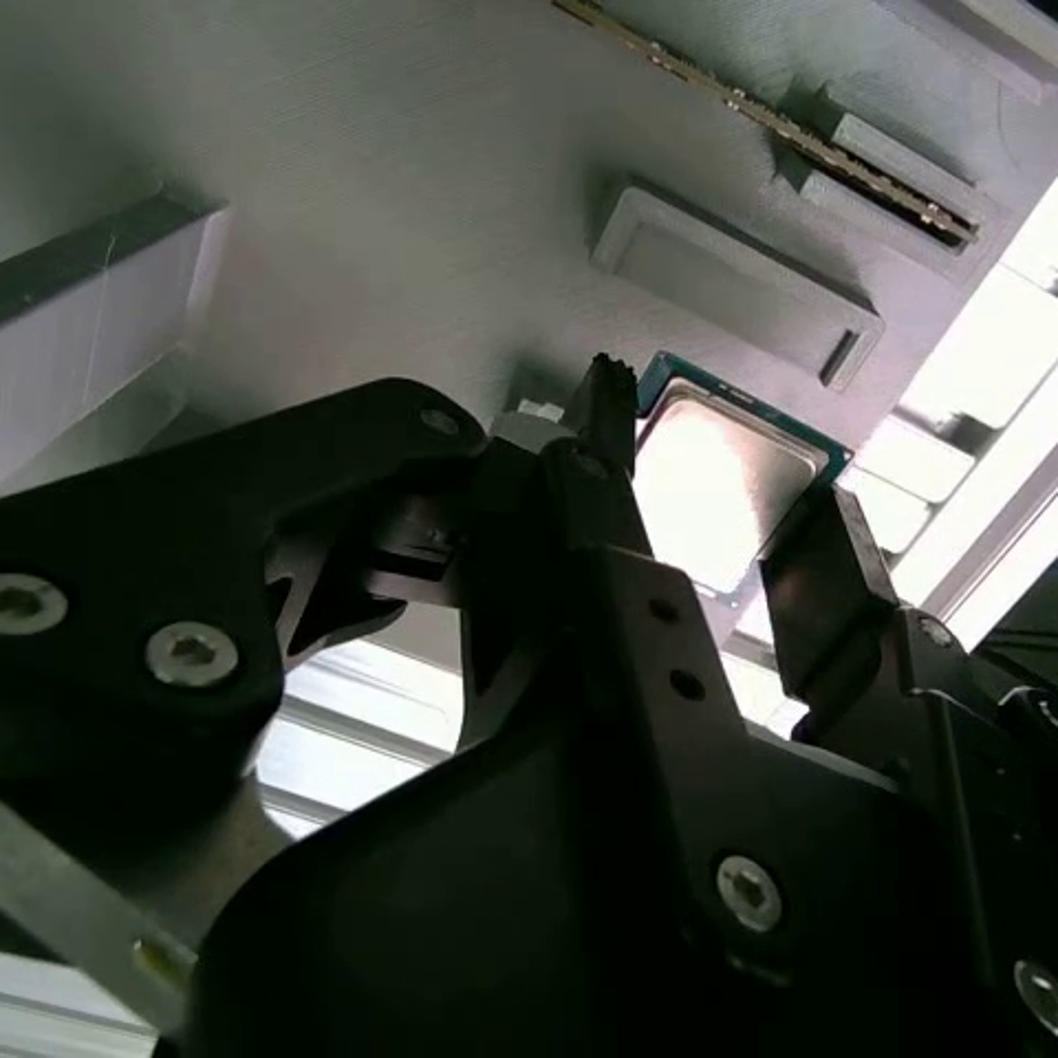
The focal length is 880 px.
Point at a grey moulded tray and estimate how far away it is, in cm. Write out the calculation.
Location: (704, 265)
Endpoints: (608, 216), (867, 354)
Size in pixels = √((867 - 608)² + (354 - 216)²) = 293 px
Physical size ≈ 5.8 cm
Distance = focal length · physical size / size in pixels = 880 · 5.8 / 293 = 17.4 cm
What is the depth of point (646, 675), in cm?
8.2
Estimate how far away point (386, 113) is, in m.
0.163
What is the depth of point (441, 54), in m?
0.157
